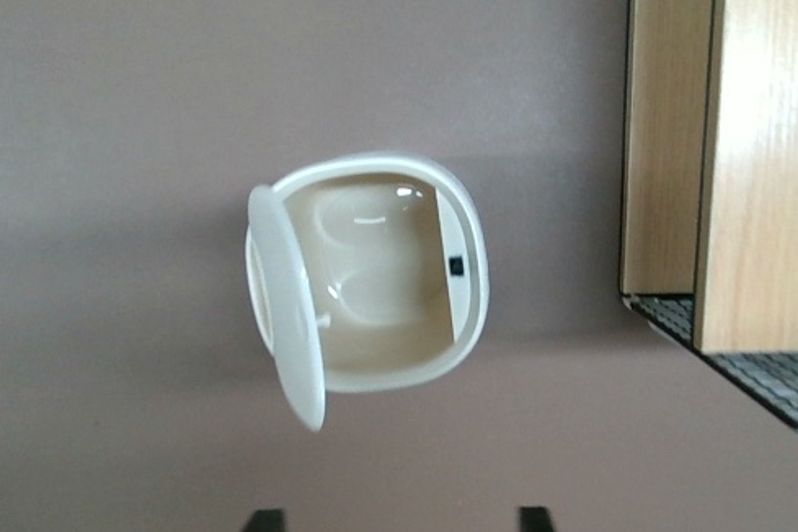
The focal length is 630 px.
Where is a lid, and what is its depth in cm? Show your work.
Pixel: (292, 327)
Opposite edges: (257, 188), (310, 427)
Span in the image = √((310 − 257)² + (427 − 188)²) = 245 px
Physical span ≈ 12.4 cm
Distance from the camera = focal length × physical span ÷ span in the image = 630 × 12.4 ÷ 245 = 31.9 cm
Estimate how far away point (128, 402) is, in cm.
50.8
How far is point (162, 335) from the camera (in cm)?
49.6
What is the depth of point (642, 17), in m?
0.435
